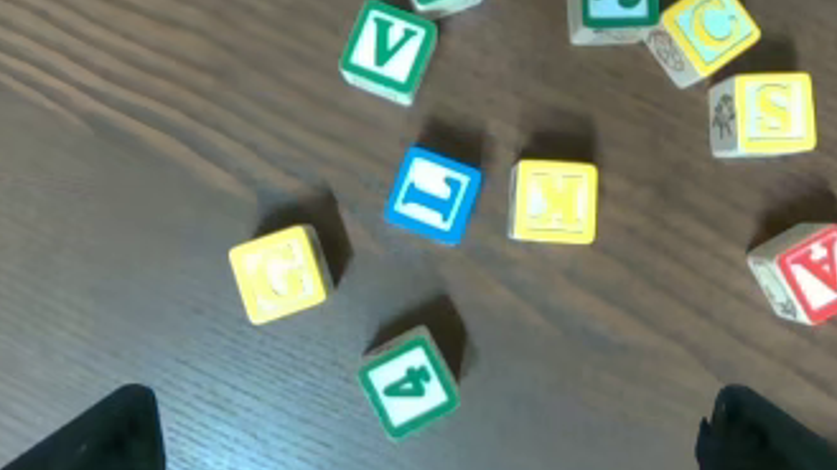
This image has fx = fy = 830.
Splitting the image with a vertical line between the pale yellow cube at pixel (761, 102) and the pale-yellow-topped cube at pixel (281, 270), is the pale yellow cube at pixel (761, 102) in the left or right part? Right.
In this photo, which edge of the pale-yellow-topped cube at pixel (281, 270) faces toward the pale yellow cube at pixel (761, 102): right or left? Right.
